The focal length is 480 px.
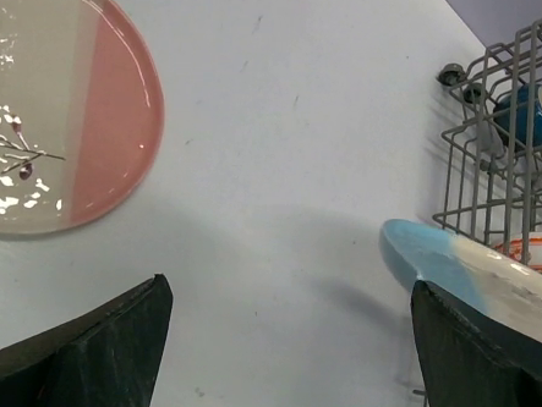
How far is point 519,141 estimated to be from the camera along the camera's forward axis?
605 millimetres

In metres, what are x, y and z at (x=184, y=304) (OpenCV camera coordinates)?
(-0.071, 0.084, 0.399)

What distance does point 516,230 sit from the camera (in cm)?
67.9

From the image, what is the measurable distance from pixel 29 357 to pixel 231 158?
0.367 metres

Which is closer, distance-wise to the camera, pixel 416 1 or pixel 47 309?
pixel 47 309

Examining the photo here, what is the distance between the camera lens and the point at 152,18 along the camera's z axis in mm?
429

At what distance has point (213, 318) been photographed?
0.410m

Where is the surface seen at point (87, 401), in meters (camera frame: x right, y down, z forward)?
(-0.036, 0.039, 0.095)

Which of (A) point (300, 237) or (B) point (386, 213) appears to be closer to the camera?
(A) point (300, 237)

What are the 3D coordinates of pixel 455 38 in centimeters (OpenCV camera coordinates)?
(26.8, -24.0, 68.7)

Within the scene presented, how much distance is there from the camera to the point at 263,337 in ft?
1.420

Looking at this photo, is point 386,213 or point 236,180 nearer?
point 236,180

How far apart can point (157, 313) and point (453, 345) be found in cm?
8.1

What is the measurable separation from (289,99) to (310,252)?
158 mm

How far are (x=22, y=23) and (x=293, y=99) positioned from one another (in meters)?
0.243

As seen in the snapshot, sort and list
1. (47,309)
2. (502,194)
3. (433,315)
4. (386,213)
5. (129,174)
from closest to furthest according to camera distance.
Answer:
1. (433,315)
2. (47,309)
3. (129,174)
4. (386,213)
5. (502,194)

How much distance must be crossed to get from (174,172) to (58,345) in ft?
1.077

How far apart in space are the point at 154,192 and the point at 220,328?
0.128m

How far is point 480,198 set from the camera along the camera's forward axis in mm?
653

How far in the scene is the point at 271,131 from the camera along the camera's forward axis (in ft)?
1.567

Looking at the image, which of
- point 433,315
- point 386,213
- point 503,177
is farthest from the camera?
point 503,177

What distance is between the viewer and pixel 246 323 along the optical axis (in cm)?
42.6

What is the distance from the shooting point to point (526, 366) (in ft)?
0.249
